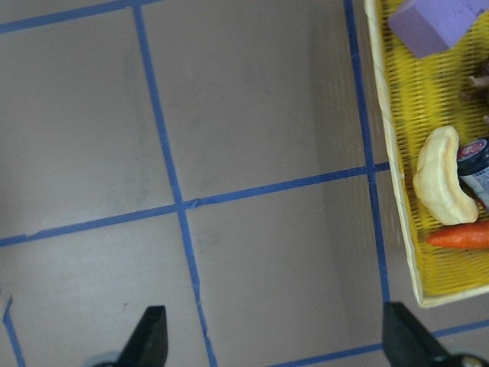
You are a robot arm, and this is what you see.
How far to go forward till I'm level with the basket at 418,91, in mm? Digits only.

275

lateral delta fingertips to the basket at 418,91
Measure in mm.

right by 189

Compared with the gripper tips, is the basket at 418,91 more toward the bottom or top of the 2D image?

top

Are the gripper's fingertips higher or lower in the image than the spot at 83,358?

higher

